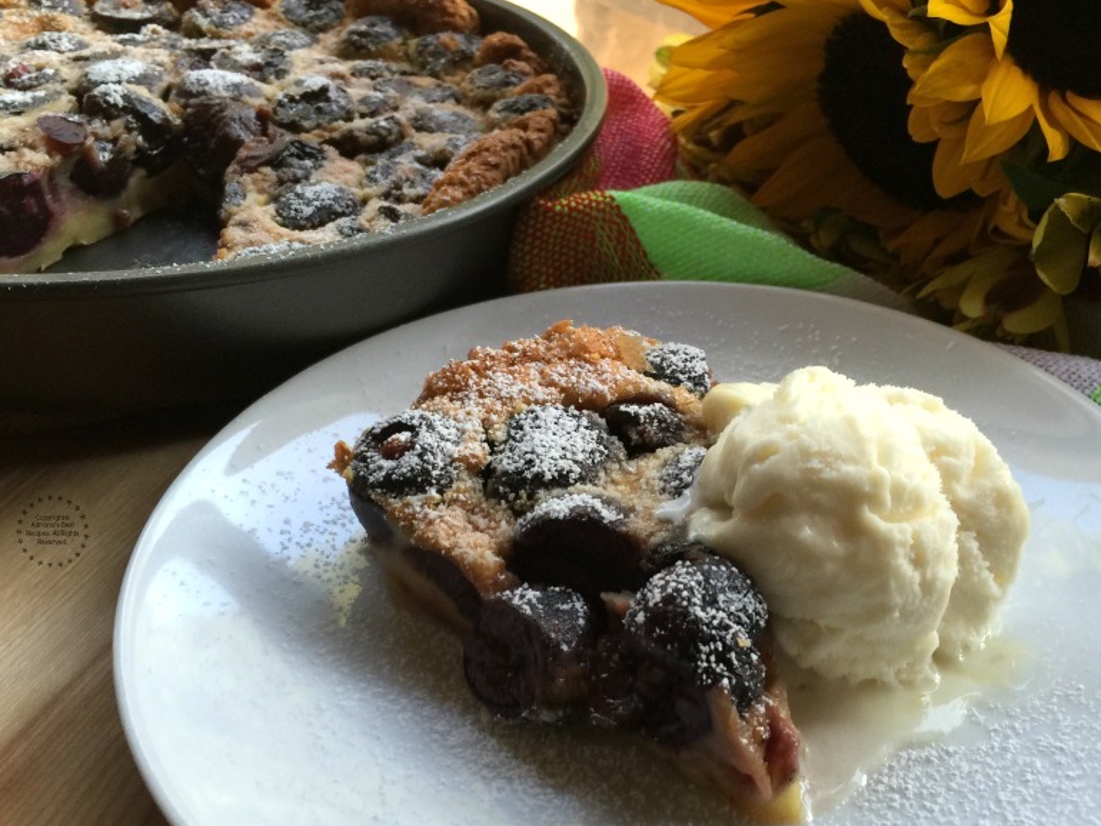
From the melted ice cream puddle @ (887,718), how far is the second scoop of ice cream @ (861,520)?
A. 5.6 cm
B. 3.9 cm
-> B.
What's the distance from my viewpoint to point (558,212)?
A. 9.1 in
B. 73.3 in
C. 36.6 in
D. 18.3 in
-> D.
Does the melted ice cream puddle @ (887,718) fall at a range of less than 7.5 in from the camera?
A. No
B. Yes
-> A.
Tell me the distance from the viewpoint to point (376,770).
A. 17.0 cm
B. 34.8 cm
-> B.
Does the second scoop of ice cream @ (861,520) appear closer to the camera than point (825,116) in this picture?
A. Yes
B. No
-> A.
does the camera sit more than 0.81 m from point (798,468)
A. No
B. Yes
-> A.
